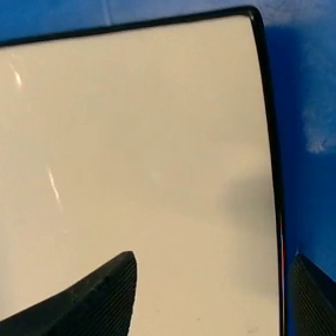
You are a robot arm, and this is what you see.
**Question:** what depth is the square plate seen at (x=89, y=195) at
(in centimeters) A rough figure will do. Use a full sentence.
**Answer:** The square plate seen at (x=89, y=195) is at a depth of 23cm.

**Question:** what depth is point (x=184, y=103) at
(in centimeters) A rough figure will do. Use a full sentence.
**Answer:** Point (x=184, y=103) is at a depth of 20cm.

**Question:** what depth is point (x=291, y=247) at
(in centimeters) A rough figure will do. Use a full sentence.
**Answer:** Point (x=291, y=247) is at a depth of 20cm.

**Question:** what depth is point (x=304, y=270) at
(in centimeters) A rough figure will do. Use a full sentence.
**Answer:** Point (x=304, y=270) is at a depth of 12cm.

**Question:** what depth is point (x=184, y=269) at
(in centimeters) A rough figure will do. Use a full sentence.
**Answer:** Point (x=184, y=269) is at a depth of 21cm.

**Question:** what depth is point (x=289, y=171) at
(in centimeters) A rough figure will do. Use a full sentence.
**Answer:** Point (x=289, y=171) is at a depth of 19cm.

